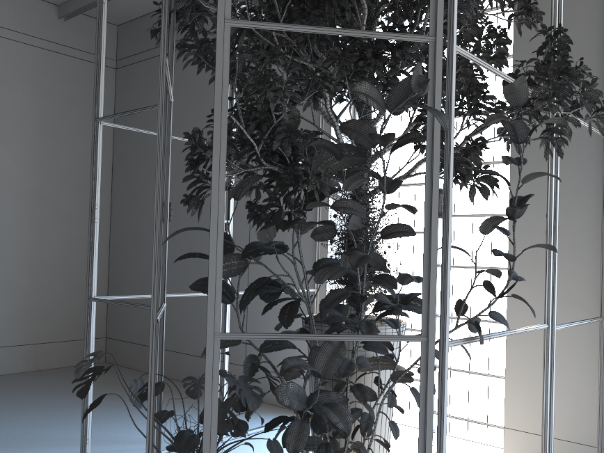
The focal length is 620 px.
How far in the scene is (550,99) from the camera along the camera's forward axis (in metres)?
2.83

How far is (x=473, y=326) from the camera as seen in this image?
2649 mm

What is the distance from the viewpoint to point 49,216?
720 centimetres

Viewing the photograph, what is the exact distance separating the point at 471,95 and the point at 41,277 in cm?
565

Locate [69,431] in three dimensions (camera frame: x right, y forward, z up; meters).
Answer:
(-1.83, 4.76, -1.62)

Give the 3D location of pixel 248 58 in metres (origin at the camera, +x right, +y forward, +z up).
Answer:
(-0.25, 2.91, 0.79)

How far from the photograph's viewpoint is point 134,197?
24.7 ft

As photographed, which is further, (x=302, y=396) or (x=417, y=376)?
(x=417, y=376)

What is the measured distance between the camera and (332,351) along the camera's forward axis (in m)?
2.24

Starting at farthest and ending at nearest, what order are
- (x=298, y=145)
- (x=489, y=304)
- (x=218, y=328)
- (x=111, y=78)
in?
(x=111, y=78)
(x=298, y=145)
(x=489, y=304)
(x=218, y=328)

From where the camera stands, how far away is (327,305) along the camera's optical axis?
7.70 ft

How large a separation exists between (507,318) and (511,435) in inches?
31.2

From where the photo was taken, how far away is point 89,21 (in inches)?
301

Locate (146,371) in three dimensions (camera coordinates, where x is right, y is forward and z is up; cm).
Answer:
(-184, 719, -171)

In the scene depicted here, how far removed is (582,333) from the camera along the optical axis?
3.96 meters

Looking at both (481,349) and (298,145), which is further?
(481,349)

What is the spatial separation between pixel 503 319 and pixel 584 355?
1713mm

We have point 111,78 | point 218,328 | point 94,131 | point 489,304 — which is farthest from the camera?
point 111,78

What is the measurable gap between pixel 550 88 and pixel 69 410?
15.3 ft

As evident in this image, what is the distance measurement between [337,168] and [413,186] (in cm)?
244

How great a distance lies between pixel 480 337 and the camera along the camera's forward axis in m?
2.41

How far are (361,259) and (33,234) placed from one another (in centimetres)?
586

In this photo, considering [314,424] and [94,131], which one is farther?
[94,131]
